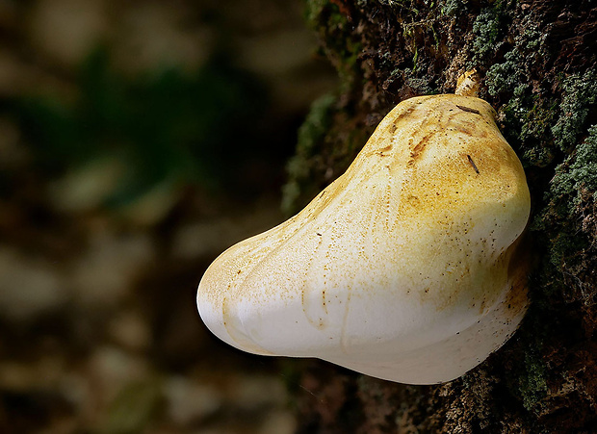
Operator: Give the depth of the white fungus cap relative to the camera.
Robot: About 0.174m.
